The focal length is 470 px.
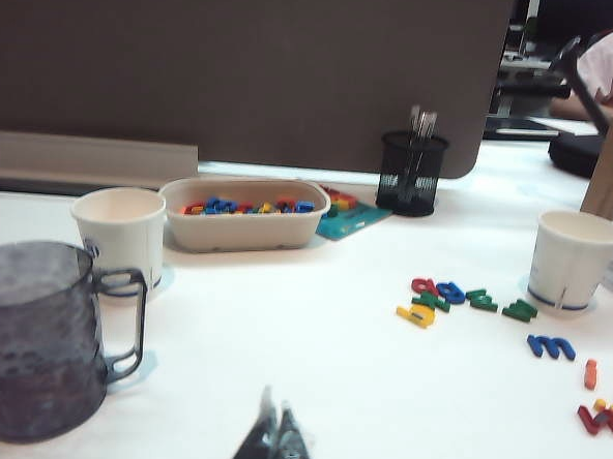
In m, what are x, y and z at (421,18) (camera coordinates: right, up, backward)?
(0.153, 0.280, -0.624)

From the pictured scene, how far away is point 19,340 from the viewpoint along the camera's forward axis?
25.0cm

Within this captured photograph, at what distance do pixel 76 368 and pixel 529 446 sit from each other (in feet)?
0.934

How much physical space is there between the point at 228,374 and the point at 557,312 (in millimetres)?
308

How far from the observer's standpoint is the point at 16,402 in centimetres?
26.6

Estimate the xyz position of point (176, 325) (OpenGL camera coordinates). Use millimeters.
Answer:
(-107, -79, -392)

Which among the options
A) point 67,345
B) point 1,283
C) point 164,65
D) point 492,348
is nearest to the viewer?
point 67,345

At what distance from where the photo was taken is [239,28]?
640mm

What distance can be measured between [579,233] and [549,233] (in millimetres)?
51

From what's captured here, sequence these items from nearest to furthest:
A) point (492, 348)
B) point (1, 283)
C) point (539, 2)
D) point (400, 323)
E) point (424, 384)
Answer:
1. point (1, 283)
2. point (424, 384)
3. point (492, 348)
4. point (400, 323)
5. point (539, 2)

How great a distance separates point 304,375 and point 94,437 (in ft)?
0.460

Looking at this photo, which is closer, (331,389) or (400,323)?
(331,389)

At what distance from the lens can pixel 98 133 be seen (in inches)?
28.09

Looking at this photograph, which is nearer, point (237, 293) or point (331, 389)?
point (331, 389)

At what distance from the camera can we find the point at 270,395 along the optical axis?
0.326 m

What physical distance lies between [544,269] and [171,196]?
40.0 centimetres

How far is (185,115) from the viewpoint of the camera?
2.280 ft

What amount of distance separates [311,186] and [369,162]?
0.583 ft

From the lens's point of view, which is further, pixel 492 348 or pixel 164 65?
pixel 164 65

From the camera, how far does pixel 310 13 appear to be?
628 millimetres

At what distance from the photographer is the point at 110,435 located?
0.289 meters

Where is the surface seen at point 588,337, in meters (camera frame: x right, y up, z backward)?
(0.250, -0.096, -0.412)

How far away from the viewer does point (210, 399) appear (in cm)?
32.0
